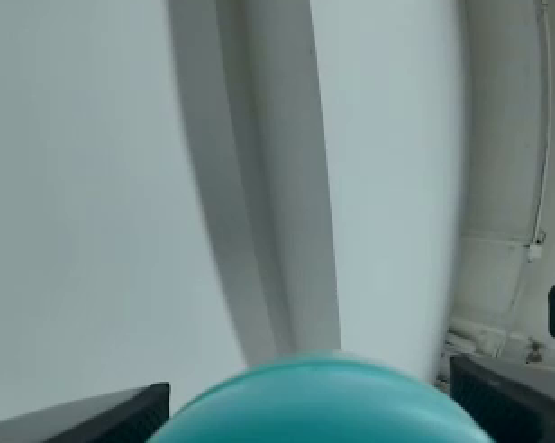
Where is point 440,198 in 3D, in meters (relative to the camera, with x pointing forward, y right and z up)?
(1.048, 0.702, 0.103)

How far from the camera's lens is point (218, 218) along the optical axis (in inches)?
20.19

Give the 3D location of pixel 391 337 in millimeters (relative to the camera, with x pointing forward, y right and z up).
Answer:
(855, 398, -413)

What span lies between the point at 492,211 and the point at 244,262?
1.850 metres

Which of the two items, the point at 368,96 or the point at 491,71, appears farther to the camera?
the point at 491,71

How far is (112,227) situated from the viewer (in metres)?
0.381

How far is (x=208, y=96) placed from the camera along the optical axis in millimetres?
458

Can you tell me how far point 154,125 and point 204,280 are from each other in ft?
0.940

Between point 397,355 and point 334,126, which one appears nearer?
point 334,126

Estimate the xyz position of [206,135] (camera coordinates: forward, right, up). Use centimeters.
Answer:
(46.9, -12.7, 15.2)

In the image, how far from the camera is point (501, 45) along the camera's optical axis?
1.173 metres

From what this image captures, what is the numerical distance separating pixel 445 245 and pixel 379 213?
95.7 centimetres

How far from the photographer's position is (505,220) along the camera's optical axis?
4.925ft

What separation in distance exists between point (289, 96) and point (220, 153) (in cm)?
16.1

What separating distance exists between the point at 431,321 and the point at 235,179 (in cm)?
142.7

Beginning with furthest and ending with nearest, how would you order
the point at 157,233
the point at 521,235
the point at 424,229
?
the point at 521,235 > the point at 424,229 > the point at 157,233

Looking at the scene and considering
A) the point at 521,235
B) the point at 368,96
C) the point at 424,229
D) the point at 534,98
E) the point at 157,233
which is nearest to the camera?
the point at 157,233

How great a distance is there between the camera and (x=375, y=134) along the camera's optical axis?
1.796 ft

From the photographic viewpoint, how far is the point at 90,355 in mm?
366

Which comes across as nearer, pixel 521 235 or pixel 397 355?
pixel 397 355

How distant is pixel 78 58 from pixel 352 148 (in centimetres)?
46.4

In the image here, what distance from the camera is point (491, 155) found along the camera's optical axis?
1457mm

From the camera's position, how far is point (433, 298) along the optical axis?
1249mm
